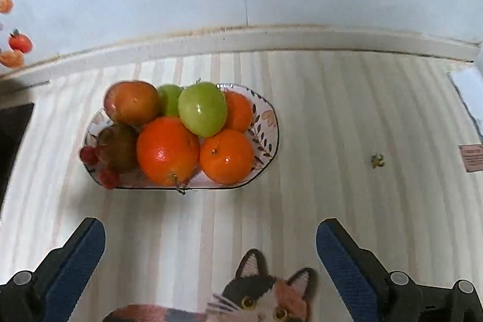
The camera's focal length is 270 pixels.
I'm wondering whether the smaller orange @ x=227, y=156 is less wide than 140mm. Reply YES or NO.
YES

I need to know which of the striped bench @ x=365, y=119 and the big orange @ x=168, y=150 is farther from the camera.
The striped bench

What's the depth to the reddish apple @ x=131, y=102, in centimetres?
29.9cm

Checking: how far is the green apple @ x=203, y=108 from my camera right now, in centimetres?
28.5cm

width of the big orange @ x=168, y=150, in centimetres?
7.9cm

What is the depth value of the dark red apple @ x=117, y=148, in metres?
0.325m

